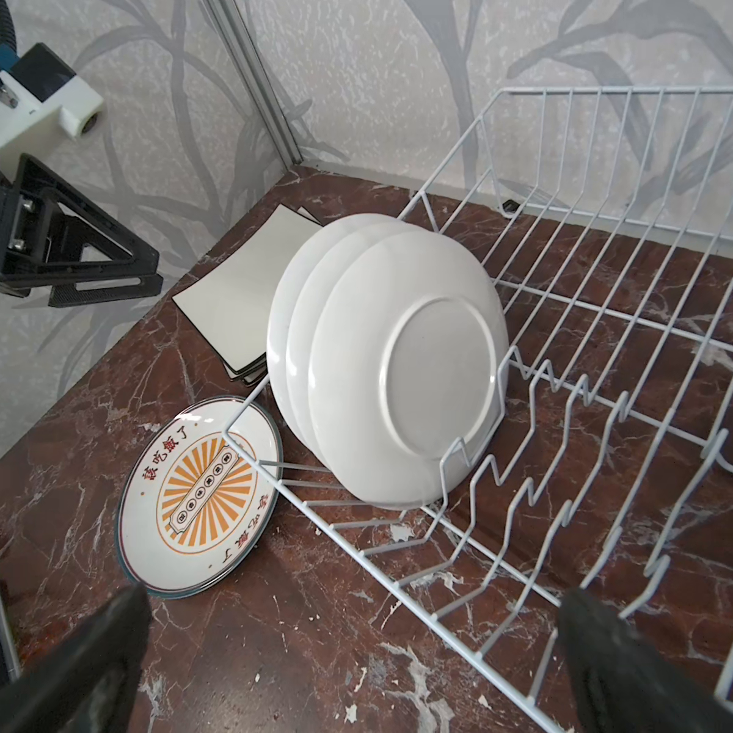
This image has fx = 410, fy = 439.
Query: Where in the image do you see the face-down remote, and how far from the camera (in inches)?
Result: There isn't a face-down remote in this view.
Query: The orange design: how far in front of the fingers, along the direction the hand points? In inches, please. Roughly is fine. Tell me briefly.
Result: Roughly 11 inches.
